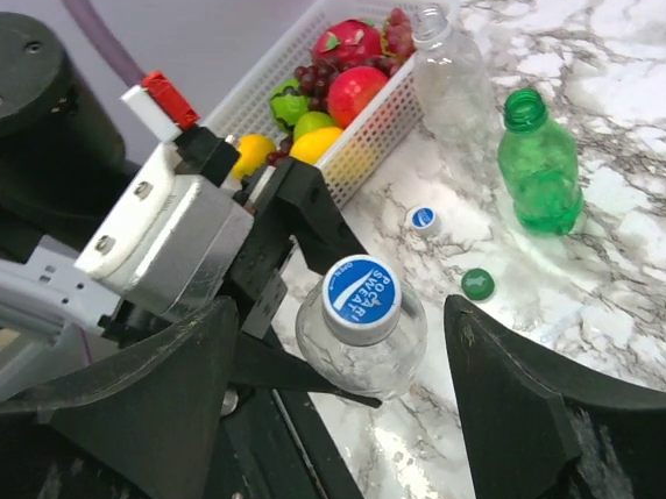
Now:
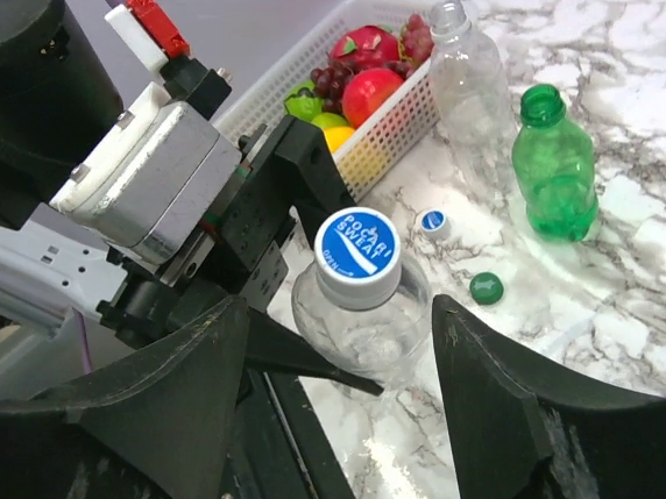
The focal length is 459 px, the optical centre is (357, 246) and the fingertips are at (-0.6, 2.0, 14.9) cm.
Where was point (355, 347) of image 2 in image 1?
[359, 372]
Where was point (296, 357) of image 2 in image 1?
[299, 381]
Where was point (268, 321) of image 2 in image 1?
[272, 350]
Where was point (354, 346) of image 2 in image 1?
[358, 371]
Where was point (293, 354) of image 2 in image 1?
[297, 378]
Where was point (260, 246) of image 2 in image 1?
[263, 276]
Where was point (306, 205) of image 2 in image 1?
[307, 237]
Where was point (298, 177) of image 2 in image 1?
[300, 216]
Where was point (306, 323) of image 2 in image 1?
[311, 351]
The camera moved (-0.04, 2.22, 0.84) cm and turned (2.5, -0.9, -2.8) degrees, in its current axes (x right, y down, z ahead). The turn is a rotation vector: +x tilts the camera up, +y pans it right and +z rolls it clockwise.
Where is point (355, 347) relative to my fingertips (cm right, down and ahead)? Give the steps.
Same point in image 1: (359, 372)
Lens distortion: small
Without the rotation = (359, 372) rotated by (-2.5, 0.9, 2.8) degrees = (360, 394)
Shift in y = 394 − 347 = 47 px
Pixels from centre = 394 − 246 = 148 px
Depth = (focal length × move down − pixels from centre × move ahead) ÷ shift = (459 × 2.22 − 148 × 0.84) ÷ 47 = (1018.98 − 124.32) ÷ 47 = 894.66 ÷ 47 = 19.0 cm
Right of the camera = (x − centre x) × depth ÷ focal length = (355 − 357) × 19.0 ÷ 459 = -0.1 cm
Down from the camera = (y − centre y) × depth ÷ focal length = (347 − 246) × 19.0 ÷ 459 = 4.2 cm
From the fingertips = (right, down, depth) − fingertips = (-0.1, 4.2, 19.0) − (-0.6, 2.0, 14.9) = (0.5, 2.2, 4.1) cm
Between the fingers? no
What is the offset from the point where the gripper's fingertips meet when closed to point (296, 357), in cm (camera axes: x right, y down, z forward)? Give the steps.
Same point in image 1: (299, 381)
Lens distortion: small
Without the rotation = (299, 381) rotated by (-2.5, 0.9, 2.8) degrees = (298, 400)
Shift in y = 400 − 357 = 43 px
Pixels from centre = 400 − 246 = 154 px
Depth = (focal length × move down − pixels from centre × move ahead) ÷ shift = (459 × 2.22 − 154 × 0.84) ÷ 43 = (1018.98 − 129.36) ÷ 43 = 889.62 ÷ 43 = 20.7 cm
Right of the camera = (x − centre x) × depth ÷ focal length = (296 − 357) × 20.7 ÷ 459 = -2.8 cm
Down from the camera = (y − centre y) × depth ÷ focal length = (357 − 246) × 20.7 ÷ 459 = 5.0 cm
From the fingertips = (right, down, depth) − fingertips = (-2.8, 5.0, 20.7) − (-0.6, 2.0, 14.9) = (-2.2, 3.0, 5.8) cm
Between the fingers? no
